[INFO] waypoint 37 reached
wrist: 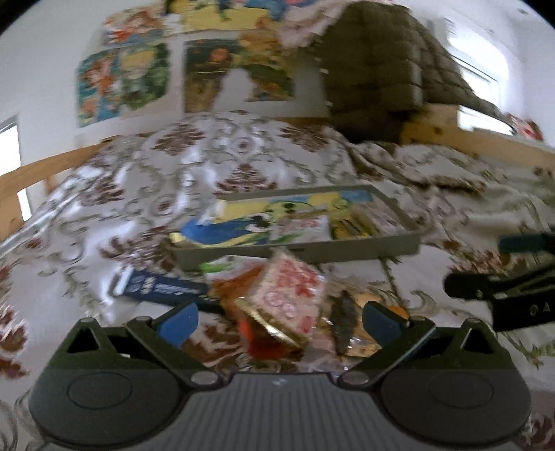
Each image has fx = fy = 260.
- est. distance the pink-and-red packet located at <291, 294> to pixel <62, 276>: 27.2 cm.
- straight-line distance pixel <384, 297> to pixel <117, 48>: 140.3 cm.
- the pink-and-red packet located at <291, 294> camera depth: 24.6 cm.
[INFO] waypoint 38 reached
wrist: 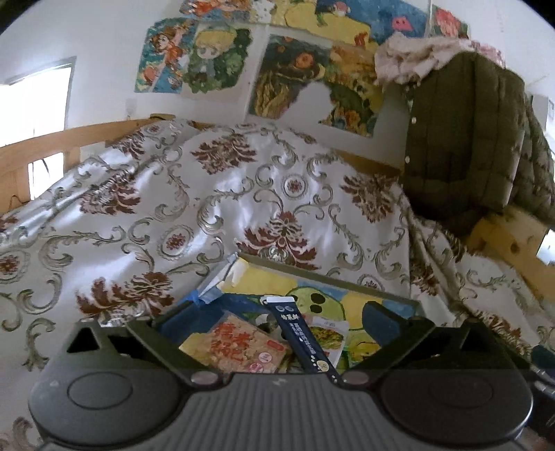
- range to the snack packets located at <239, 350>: 27.3 cm.
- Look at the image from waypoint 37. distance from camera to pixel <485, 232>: 32.3 cm.
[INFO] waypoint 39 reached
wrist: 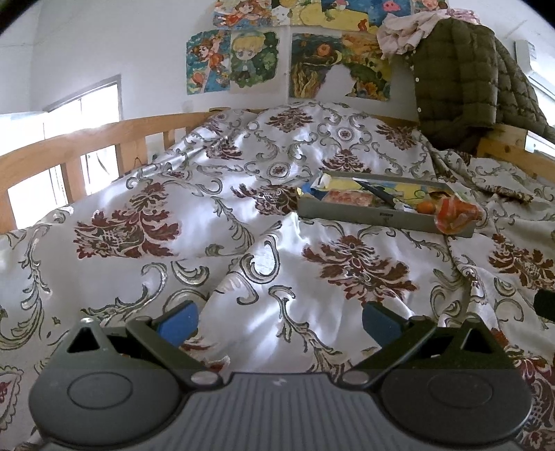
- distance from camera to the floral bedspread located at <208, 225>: 36.1 cm.
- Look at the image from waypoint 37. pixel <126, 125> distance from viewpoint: 95.2 cm.
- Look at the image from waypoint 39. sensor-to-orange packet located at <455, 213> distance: 36.9 cm.
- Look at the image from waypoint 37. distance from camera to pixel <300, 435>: 4.0 cm.
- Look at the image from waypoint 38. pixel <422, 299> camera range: 42.6 cm.
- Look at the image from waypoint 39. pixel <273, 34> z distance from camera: 100.0 cm.
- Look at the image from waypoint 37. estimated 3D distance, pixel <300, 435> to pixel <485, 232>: 43.8 cm.
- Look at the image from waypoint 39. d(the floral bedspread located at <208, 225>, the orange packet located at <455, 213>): 40.5 cm.
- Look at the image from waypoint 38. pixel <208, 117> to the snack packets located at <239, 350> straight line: 96.6 cm.
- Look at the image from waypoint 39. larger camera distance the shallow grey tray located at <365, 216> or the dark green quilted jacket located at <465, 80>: The dark green quilted jacket.
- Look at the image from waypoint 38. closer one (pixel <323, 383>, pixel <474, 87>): Pixel <323, 383>.
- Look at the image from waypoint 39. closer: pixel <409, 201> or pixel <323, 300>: Pixel <323, 300>.
